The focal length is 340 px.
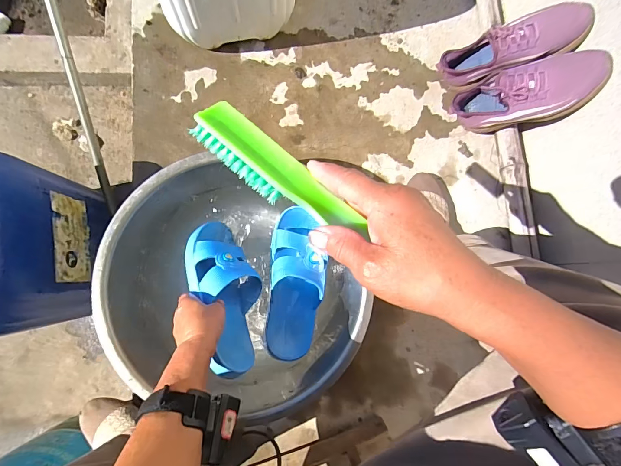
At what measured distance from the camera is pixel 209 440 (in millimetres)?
369

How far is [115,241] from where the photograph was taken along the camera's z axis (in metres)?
0.519

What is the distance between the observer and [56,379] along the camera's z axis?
0.859 m

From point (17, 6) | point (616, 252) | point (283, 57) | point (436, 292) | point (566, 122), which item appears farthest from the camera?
point (17, 6)

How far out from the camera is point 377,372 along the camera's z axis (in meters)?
0.669

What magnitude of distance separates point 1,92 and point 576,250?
1380 mm

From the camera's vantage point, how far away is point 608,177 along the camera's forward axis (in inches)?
21.30

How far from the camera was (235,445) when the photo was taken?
0.608m

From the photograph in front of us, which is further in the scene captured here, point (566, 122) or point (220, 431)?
point (566, 122)

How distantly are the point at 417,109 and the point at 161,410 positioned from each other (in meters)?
0.688

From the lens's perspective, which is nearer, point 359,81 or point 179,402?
point 179,402

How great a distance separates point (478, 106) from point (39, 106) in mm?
1087

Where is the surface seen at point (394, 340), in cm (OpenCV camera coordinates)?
(16.7, 21.4, 68.3)

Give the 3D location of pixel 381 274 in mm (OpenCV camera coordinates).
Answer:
(42, 24, 202)

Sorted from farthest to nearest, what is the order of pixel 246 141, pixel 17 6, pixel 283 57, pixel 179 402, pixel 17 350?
pixel 17 6 > pixel 17 350 > pixel 283 57 > pixel 179 402 > pixel 246 141

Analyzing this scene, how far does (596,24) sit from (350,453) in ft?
2.693

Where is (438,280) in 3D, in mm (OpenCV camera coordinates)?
(72, 27, 193)

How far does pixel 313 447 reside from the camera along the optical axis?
24.20 inches

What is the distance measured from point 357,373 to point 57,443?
62.2 cm

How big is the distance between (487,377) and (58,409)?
990 mm

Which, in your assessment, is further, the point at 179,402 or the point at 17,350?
the point at 17,350

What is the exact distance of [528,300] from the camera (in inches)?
7.79

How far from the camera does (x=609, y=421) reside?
7.77 inches
